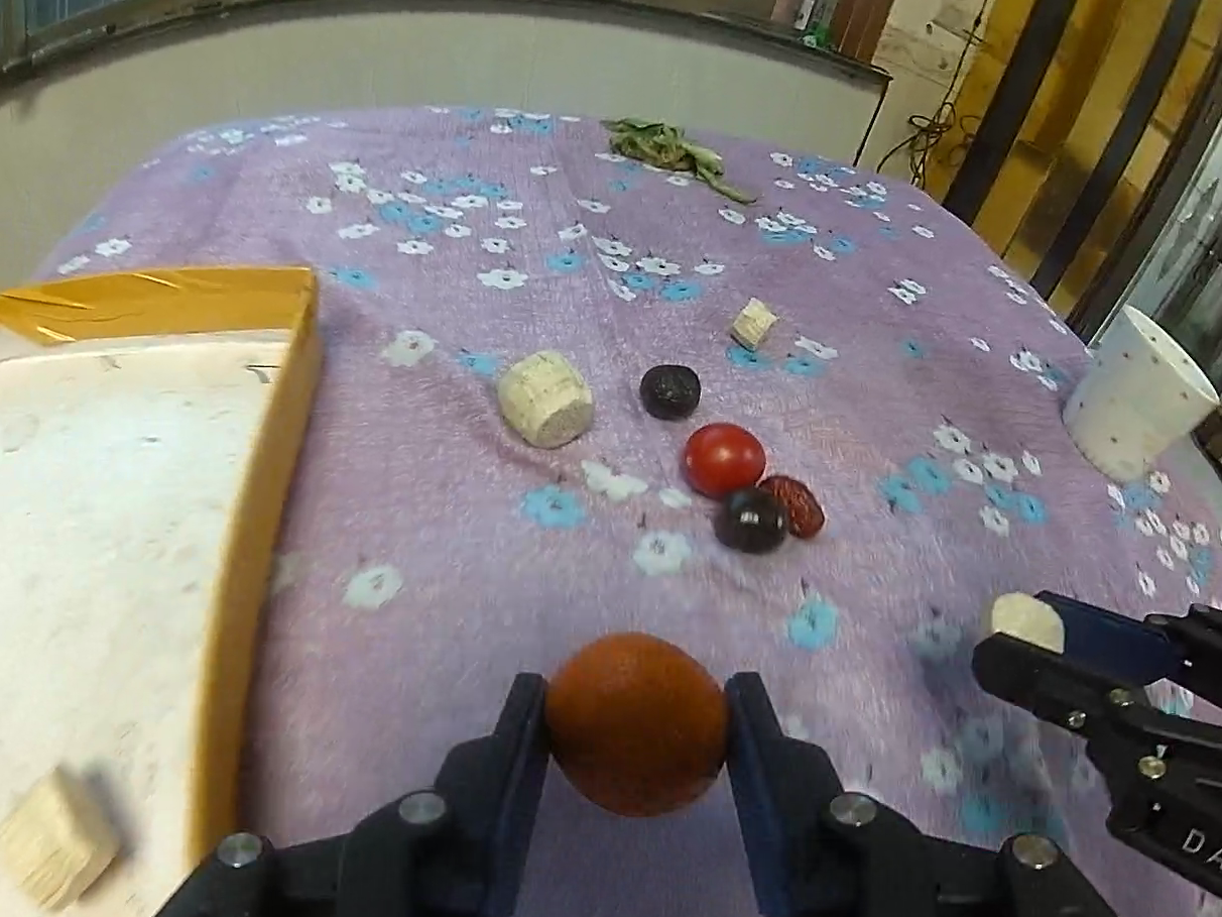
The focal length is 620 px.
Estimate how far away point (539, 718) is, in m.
0.102
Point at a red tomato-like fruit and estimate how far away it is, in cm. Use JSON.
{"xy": [724, 460], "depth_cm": 23.0}
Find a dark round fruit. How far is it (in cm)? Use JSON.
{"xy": [752, 520], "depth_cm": 22.2}
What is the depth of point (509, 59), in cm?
91.6
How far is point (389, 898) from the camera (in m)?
0.056
